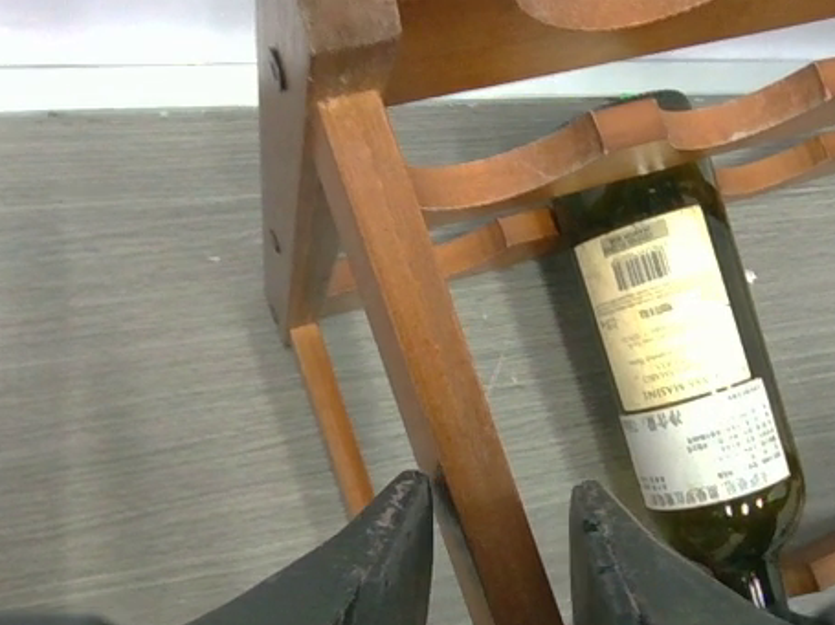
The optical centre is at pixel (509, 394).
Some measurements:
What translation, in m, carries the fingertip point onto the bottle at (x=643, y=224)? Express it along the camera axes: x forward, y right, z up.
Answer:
(0.186, 0.059, 0.089)
